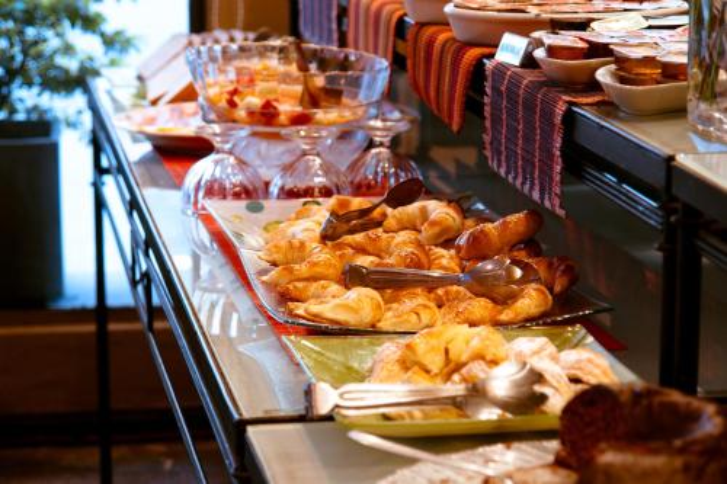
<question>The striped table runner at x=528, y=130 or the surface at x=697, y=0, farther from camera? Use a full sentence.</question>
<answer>Of the two, the striped table runner at x=528, y=130 and the surface at x=697, y=0, the farther is the striped table runner at x=528, y=130.</answer>
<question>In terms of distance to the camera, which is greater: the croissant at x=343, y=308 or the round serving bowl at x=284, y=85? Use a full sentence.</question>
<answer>Between the croissant at x=343, y=308 and the round serving bowl at x=284, y=85, the one lying at greater depth is the round serving bowl.</answer>
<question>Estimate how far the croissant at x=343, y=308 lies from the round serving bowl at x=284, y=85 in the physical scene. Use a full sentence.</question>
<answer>The real-world distance between the round serving bowl at x=284, y=85 and the croissant at x=343, y=308 is approximately 1.04 meters.</answer>
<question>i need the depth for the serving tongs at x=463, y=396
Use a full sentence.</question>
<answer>Along the camera's viewing axis, the serving tongs at x=463, y=396 is 1.84 meters out.</answer>
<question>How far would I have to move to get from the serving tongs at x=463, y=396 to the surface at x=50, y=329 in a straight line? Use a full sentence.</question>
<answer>A string stretched from the serving tongs at x=463, y=396 to the surface at x=50, y=329 would measure 2.74 meters.</answer>
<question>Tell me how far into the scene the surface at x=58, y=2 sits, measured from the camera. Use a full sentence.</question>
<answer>The surface at x=58, y=2 sits 4.53 meters from the camera.</answer>
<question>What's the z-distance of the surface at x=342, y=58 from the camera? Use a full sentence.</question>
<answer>Looking through the camera, the surface at x=342, y=58 is about 3.17 meters away.</answer>
